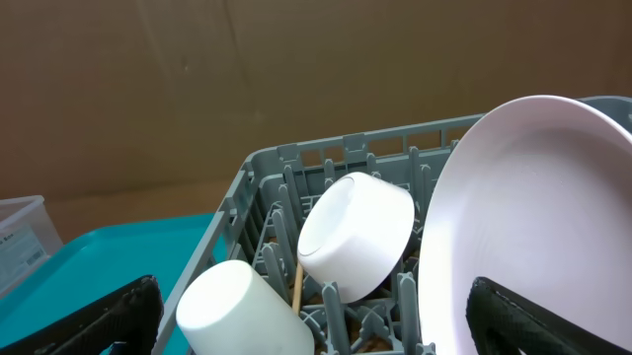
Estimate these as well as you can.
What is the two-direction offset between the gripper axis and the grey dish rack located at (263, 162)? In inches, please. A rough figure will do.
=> 3 in to the left / 4 in down
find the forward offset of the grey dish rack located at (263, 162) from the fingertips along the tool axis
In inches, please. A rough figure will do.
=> ~14 in
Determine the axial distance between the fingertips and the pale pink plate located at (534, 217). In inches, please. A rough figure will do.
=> ~3 in
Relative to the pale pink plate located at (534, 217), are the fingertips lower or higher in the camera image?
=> lower
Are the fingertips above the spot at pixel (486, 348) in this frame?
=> yes
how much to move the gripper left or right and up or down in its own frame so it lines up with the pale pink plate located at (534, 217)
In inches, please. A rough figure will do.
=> 5 in to the right / 1 in down
